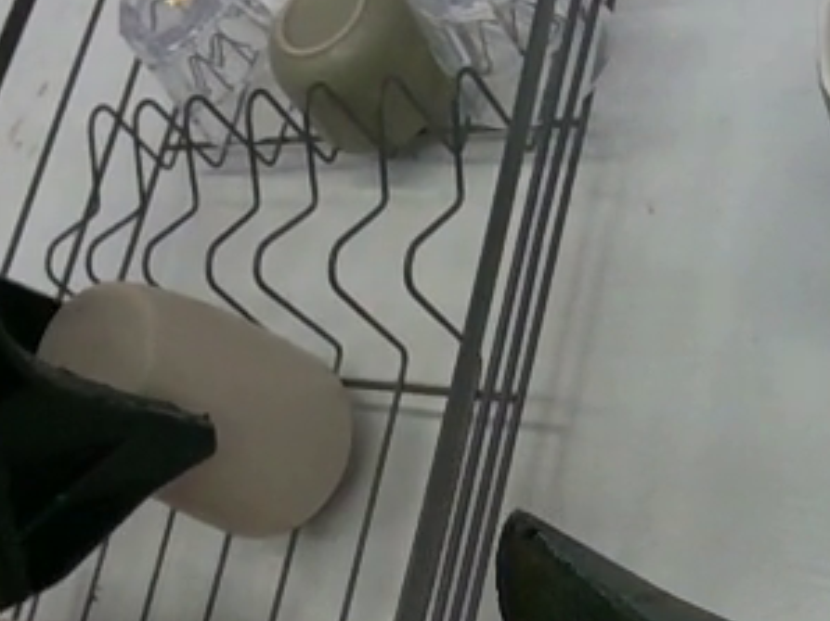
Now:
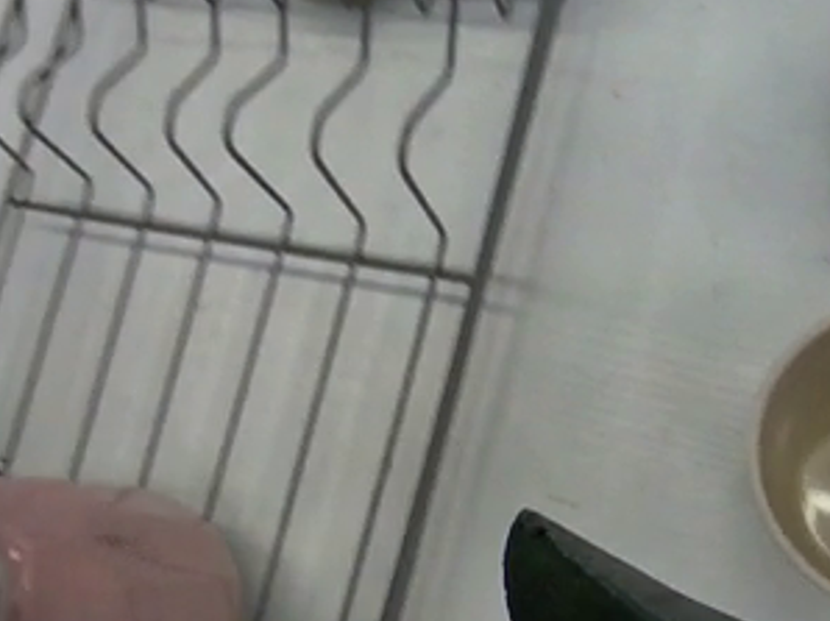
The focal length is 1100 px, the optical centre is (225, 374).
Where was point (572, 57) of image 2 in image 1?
[606, 182]
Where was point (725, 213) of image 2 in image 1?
[765, 315]
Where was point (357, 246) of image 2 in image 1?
[401, 374]
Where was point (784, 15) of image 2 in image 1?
[809, 121]
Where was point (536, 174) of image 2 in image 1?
[576, 294]
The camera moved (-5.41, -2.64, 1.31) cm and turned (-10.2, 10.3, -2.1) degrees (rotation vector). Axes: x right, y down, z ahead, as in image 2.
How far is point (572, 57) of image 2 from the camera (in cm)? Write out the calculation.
Same point in image 1: (606, 182)
Lens distortion: small
Without the rotation = (606, 182) rotated by (10.2, -10.3, 2.1) degrees = (417, -4)
Shift in x = 417 - 572 = -155 px
Pixels from centre = 417 - 225 = 192 px
Depth = (focal length * move right - pixels from centre * move ahead) / shift = (1100 * (-5.41) - 192 * 1.31) / (-155) = (-5951 - 251.52) / (-155) = -6202.52 / (-155) = 40.0 cm
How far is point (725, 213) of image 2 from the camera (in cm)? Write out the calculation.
Same point in image 1: (765, 315)
Lens distortion: small
Without the rotation = (765, 315) rotated by (10.2, -10.3, 2.1) degrees = (551, 141)
Shift in x = 551 - 725 = -174 px
Pixels from centre = 551 - 225 = 326 px
Depth = (focal length * move right - pixels from centre * move ahead) / shift = (1100 * (-5.41) - 326 * 1.31) / (-174) = (-5951 - 427.06) / (-174) = -6378.06 / (-174) = 36.7 cm
